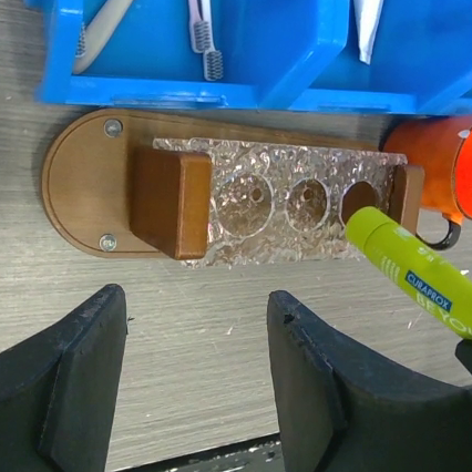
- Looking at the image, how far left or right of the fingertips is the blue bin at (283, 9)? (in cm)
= right: 5.1
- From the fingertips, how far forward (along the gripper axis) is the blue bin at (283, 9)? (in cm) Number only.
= 21.0
